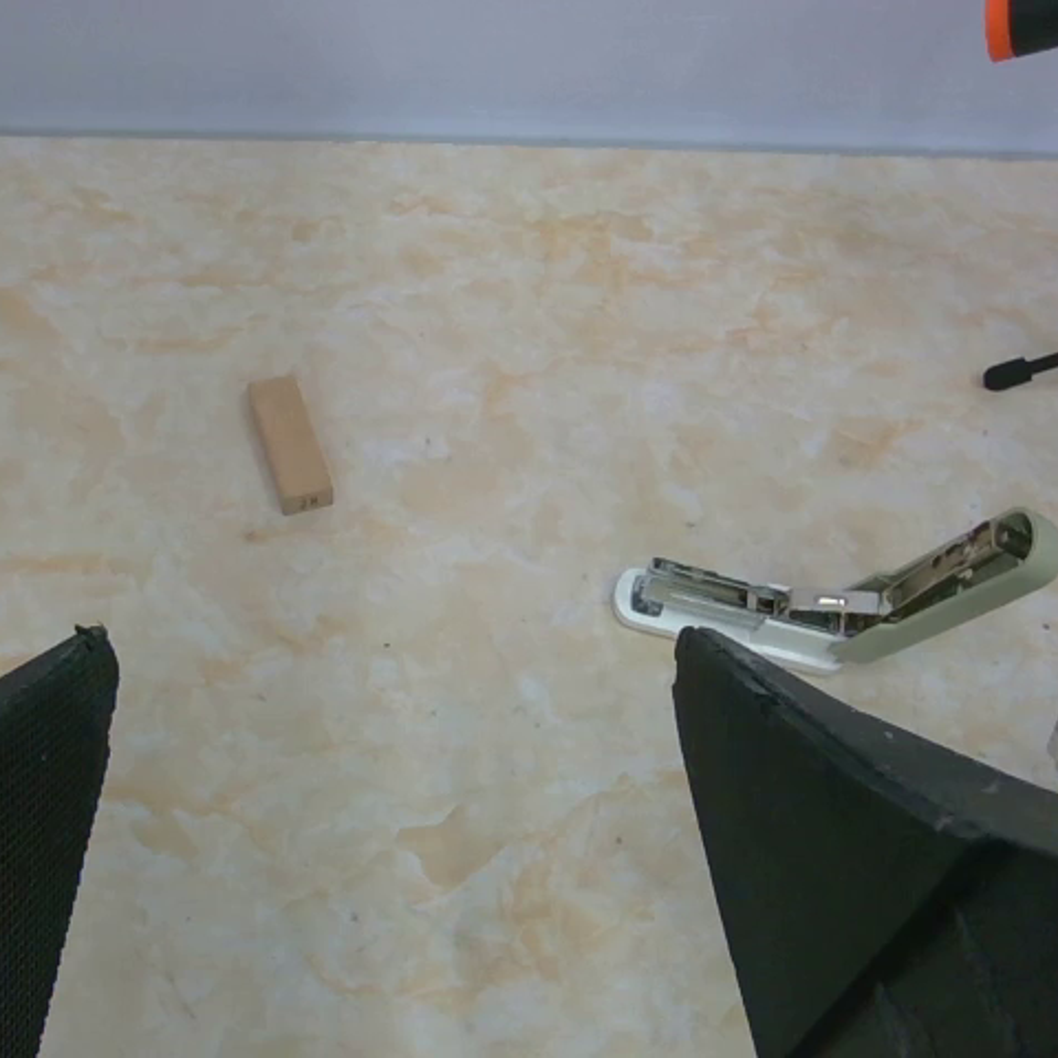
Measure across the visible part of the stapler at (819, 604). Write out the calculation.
Actual span ≈ 16.2 cm
Edge pixels: (637, 630), (1056, 572)
Apparent span = √((1056 − 637)² + (630 − 572)²) = 423 px
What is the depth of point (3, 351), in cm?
51.5
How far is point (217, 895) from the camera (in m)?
0.37
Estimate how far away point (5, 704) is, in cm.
10.7
